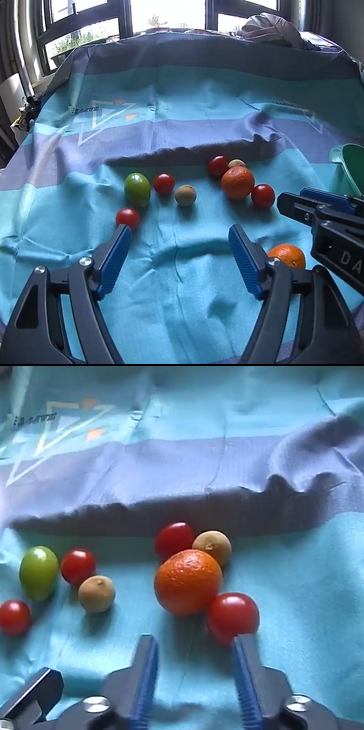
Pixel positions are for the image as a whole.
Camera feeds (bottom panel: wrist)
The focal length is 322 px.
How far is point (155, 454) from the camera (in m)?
0.325
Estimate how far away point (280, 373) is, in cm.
38.1
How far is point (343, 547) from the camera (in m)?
0.182
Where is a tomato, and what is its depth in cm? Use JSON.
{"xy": [233, 617], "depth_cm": 17.4}
